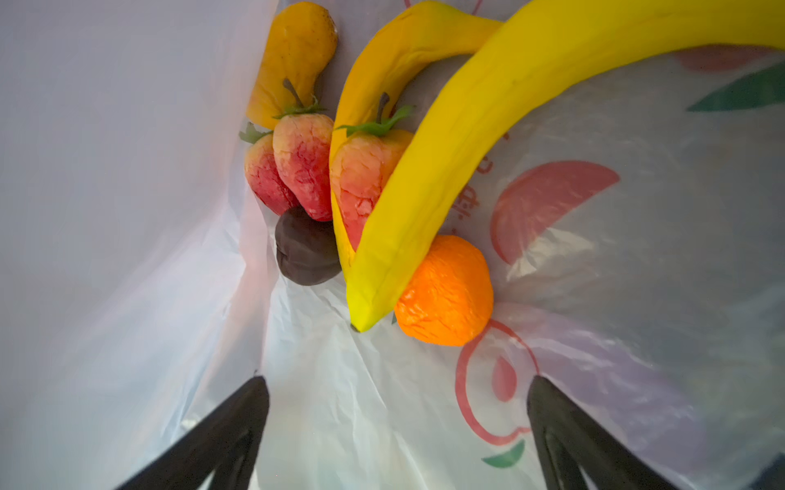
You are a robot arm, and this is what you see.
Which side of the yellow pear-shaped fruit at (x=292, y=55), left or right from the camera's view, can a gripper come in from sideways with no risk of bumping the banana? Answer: left
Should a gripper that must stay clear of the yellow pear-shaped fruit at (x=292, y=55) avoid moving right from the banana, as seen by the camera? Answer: no
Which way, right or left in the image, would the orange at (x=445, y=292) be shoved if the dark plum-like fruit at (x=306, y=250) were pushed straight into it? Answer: right
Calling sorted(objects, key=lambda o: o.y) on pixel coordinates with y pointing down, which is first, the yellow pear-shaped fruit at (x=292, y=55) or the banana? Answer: the yellow pear-shaped fruit
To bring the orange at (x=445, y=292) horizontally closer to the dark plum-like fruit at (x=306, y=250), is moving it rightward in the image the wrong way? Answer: yes
